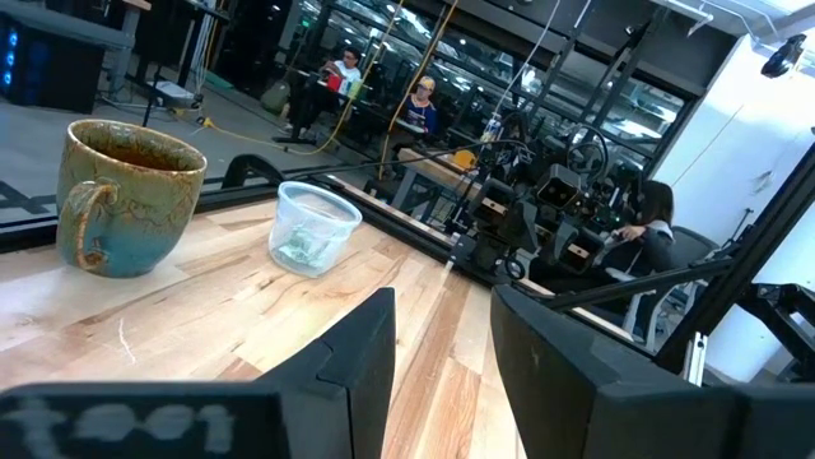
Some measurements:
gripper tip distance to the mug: 0.300 metres
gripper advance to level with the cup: 0.352 metres
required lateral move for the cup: Left
